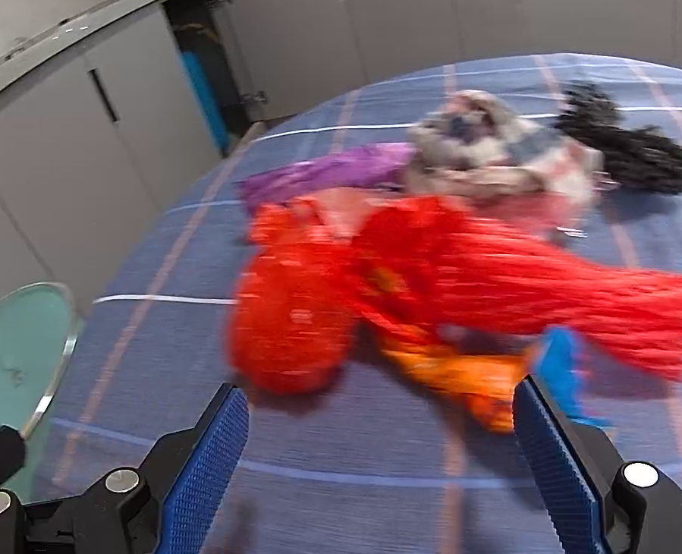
the red plastic bag at (x=382, y=293) depth value: 7 inches
depth difference (the spot at (x=630, y=65) farther than the spot at (x=85, y=354)): 4 inches
far object the spot at (x=495, y=159) vs the spot at (x=463, y=426): the spot at (x=495, y=159)
camera-to-spot at (x=645, y=226) distance: 9 inches
the red plastic bag at (x=382, y=293)–the spot at (x=630, y=65) distance: 14 inches
sensor-to-spot at (x=81, y=245) distance: 36 inches
